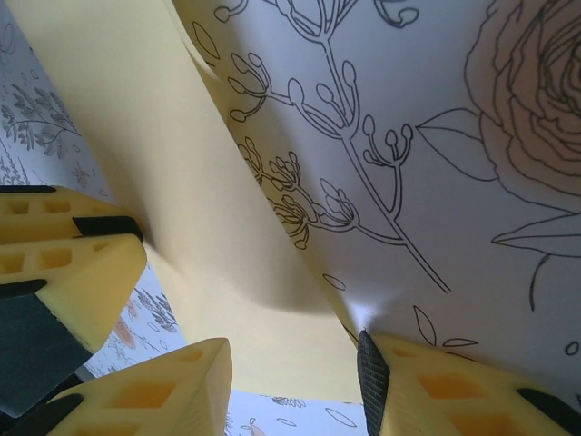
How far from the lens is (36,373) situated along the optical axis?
115 mm

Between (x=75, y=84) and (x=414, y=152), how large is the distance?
0.441 feet

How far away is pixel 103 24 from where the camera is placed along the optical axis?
0.361 feet

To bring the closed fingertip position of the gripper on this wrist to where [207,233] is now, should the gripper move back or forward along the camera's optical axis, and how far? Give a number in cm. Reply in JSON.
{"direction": "forward", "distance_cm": 2.6}

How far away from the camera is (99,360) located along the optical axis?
0.305m

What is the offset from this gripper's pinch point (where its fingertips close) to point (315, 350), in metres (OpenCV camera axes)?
(0.006, 0.005, 0.016)

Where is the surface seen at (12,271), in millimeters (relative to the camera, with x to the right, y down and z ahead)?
(-90, 17, 112)

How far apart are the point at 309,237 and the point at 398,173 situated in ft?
0.102

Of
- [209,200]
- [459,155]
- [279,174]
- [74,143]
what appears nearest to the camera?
[459,155]

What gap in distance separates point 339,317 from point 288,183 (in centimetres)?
4.0

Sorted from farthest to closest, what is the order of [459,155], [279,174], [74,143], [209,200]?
[74,143], [209,200], [279,174], [459,155]

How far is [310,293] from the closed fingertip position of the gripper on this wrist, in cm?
1.6

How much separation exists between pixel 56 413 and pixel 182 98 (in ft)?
0.263

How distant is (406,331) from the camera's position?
85 mm

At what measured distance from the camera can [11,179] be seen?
0.250 meters

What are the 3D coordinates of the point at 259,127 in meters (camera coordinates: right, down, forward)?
(-0.008, -0.022, 0.089)

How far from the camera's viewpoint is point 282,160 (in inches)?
3.46

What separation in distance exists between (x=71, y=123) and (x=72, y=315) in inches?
3.49

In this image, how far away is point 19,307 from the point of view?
10.0 cm

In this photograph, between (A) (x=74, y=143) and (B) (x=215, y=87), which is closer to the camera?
(B) (x=215, y=87)

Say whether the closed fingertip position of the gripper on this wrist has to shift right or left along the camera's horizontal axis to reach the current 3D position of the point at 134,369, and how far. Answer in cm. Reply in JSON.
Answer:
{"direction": "left", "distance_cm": 3.3}

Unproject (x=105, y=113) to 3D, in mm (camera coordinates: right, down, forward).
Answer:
(-70, -39, 131)

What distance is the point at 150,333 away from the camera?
0.197 meters

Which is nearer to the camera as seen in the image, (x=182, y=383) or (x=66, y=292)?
(x=182, y=383)

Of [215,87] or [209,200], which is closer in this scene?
[215,87]

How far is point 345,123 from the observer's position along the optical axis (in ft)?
0.241
